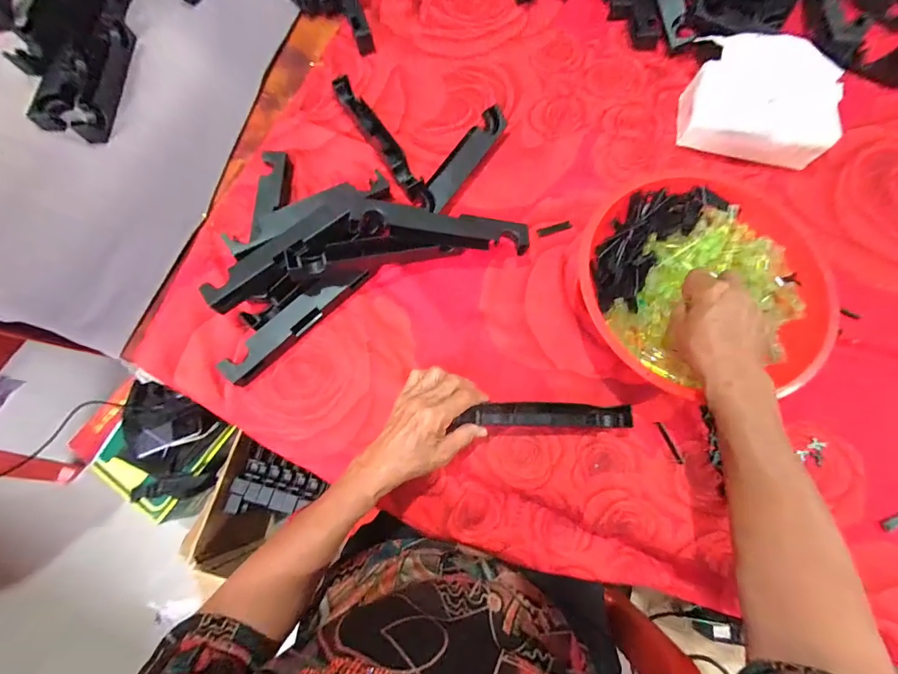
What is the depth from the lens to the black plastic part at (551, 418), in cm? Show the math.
Edge pixels: (456, 417), (632, 414)
True size parallel to the image plane ≈ 18.5 cm
Apparent size = √((632 - 456)² + (417 - 414)²) = 176 px
Focal length ≈ 380 px
Distance = focal length × true size / apparent size = 380 × 18.5 / 176 = 39.9 cm
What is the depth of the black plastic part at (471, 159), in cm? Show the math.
Edge pixels: (503, 113), (433, 199)
True size parallel to the image plane ≈ 13.9 cm
Apparent size = √((503 - 433)² + (199 - 113)²) = 111 px
Distance = focal length × true size / apparent size = 380 × 13.9 / 111 = 47.6 cm
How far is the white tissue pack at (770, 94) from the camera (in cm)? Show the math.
Edge pixels: (678, 101), (840, 101)
True size parallel to the image plane ≈ 20.7 cm
Apparent size = 840 - 678 = 162 px
Distance = focal length × true size / apparent size = 380 × 20.7 / 162 = 48.6 cm
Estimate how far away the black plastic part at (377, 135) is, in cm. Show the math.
Edge pixels: (337, 78), (431, 211)
True size parallel to the image plane ≈ 20.7 cm
Apparent size = √((431 - 337)² + (211 - 78)²) = 163 px
Distance = focal length × true size / apparent size = 380 × 20.7 / 163 = 48.3 cm
